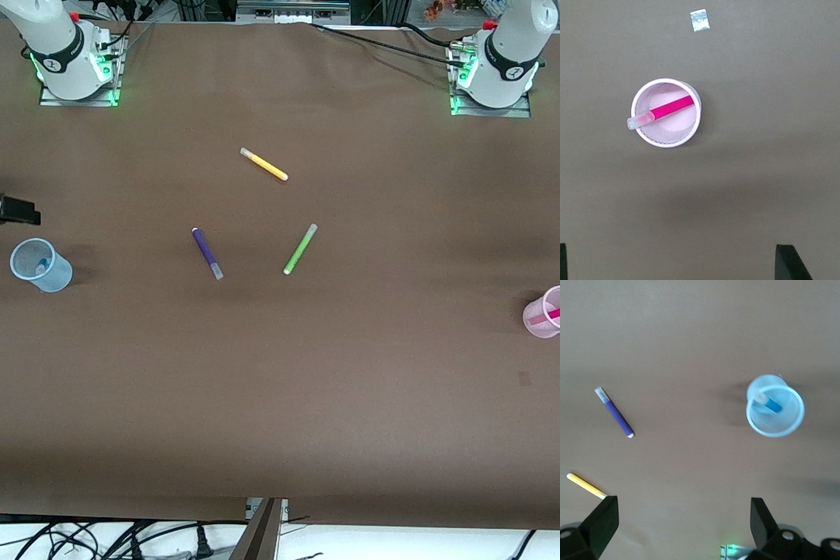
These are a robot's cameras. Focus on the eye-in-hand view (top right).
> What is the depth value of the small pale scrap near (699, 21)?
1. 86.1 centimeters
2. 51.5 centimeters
2. 51.5 centimeters
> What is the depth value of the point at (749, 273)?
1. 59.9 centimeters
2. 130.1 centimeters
1. 59.9 centimeters
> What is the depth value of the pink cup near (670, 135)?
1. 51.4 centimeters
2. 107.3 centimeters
1. 51.4 centimeters
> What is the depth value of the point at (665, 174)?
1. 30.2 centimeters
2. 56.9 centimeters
2. 56.9 centimeters
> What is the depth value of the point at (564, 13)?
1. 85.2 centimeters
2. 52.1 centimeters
2. 52.1 centimeters
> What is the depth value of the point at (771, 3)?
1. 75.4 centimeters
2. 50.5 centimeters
2. 50.5 centimeters
